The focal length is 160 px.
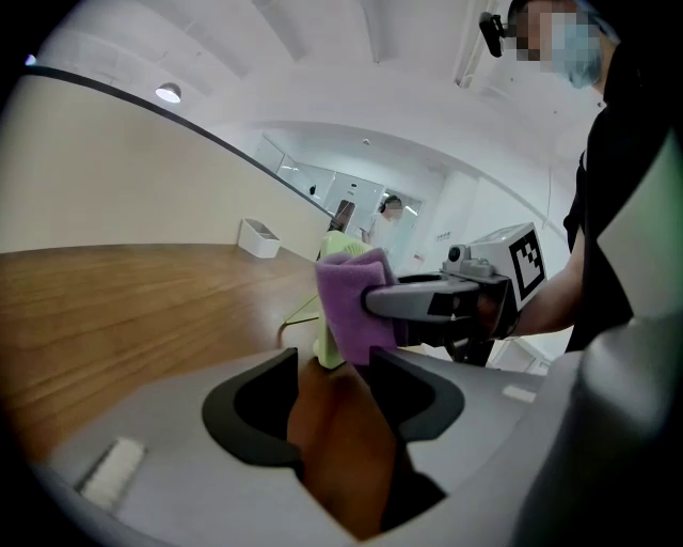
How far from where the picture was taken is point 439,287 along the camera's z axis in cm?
12.2

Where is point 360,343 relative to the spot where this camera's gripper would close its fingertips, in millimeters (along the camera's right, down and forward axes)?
(14, 18, 39)

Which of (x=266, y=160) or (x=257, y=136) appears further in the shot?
(x=266, y=160)

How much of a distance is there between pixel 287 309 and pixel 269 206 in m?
0.448

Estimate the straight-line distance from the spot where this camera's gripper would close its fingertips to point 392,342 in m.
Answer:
0.062

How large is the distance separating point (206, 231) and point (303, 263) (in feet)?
1.129

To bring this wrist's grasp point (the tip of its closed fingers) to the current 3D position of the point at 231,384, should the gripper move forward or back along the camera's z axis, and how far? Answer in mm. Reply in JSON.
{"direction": "back", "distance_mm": 64}

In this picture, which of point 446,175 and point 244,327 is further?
point 446,175

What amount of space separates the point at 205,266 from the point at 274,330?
0.209 metres

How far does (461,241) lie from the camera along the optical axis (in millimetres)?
1408

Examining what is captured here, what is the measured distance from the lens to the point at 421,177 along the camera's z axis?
9.962ft

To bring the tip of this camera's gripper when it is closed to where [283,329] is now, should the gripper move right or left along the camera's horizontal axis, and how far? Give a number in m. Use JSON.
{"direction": "left", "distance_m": 0.085}

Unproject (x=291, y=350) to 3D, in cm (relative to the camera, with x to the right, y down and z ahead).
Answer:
(-2.7, 4.7, 8.7)

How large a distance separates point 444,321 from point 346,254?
0.113 meters

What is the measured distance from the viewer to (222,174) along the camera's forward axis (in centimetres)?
32.9

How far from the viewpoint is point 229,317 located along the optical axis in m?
0.186

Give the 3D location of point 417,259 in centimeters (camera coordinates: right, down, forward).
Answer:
(141.8, -20.0, 265.7)

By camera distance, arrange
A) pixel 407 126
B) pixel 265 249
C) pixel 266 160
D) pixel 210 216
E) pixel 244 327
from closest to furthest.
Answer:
1. pixel 244 327
2. pixel 210 216
3. pixel 265 249
4. pixel 407 126
5. pixel 266 160

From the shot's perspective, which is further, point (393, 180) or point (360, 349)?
point (393, 180)

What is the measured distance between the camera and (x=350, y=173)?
348.5 centimetres

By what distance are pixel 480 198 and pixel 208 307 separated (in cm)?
221.8

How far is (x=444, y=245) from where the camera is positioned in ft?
6.045

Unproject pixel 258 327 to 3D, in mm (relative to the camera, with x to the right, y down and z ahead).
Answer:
(-105, 77, 197)

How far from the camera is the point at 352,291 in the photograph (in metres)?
0.143

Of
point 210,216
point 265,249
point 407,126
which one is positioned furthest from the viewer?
point 407,126

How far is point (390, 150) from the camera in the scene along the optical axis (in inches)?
119.58

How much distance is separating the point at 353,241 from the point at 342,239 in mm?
29
